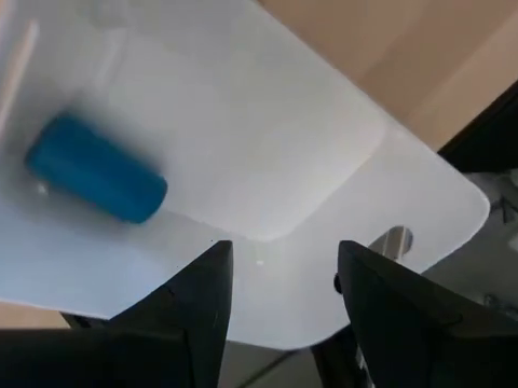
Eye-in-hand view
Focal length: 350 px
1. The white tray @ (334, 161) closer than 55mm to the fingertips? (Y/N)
N
